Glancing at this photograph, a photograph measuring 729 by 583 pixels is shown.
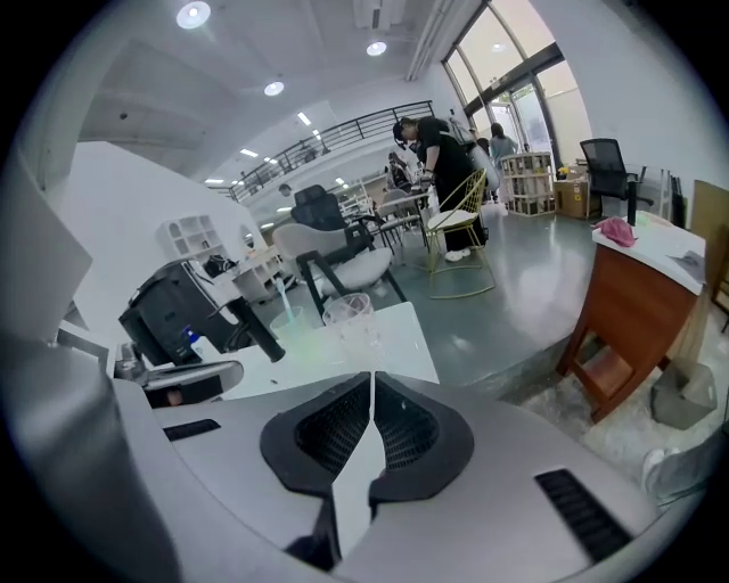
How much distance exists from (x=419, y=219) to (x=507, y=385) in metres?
1.614

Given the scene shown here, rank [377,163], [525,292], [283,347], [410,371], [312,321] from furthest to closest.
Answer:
[377,163] > [312,321] > [525,292] > [283,347] > [410,371]

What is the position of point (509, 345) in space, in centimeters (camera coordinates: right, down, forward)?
(61.3, 24.3, 63.7)

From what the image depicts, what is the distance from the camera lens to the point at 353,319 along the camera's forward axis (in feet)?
0.889

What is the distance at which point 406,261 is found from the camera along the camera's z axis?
6.108ft

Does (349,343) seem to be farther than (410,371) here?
Yes

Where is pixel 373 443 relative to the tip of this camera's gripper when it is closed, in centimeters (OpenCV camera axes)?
(0.7, 12.8, 5.9)

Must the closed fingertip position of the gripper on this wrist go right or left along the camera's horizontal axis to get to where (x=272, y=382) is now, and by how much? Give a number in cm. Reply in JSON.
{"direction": "left", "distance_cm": 20.9}

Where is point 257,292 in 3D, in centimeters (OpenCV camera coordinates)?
(-204.8, 0.8, 272.5)

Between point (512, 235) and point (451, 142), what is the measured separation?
1230 mm

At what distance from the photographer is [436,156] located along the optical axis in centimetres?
101.1

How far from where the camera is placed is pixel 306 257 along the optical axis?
632 mm

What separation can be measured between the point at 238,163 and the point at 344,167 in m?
3.538

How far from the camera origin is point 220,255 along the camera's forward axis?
211.8 cm

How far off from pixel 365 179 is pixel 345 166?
0.723m

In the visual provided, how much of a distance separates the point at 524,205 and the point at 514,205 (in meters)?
0.257

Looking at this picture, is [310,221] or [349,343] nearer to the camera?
[349,343]

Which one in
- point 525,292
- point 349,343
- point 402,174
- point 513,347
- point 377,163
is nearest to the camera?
point 349,343

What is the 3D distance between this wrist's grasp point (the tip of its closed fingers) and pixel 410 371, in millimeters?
157

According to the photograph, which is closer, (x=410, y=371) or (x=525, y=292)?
(x=410, y=371)

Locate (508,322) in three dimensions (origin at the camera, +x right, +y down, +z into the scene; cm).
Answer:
(68.6, 15.8, 73.5)

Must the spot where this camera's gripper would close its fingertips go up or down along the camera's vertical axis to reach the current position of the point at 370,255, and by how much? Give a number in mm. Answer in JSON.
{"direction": "up", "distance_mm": 252}

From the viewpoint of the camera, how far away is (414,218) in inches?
66.51

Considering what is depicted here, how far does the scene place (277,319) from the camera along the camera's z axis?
0.338 meters

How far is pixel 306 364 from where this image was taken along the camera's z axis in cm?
32.9

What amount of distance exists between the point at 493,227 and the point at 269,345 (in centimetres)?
260.7

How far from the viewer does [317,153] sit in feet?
14.480
